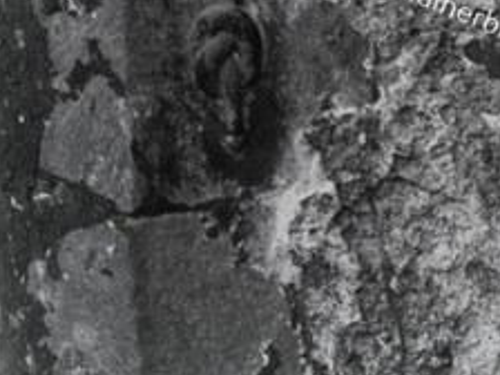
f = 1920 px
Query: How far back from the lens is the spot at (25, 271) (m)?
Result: About 2.05 meters.
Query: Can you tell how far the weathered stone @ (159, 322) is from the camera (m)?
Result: 1.98 meters, roughly.
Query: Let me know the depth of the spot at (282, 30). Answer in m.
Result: That's 2.08 meters.
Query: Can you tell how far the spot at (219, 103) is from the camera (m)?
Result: It's about 2.03 meters away.
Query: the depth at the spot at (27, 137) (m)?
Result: Close to 2.05 meters.
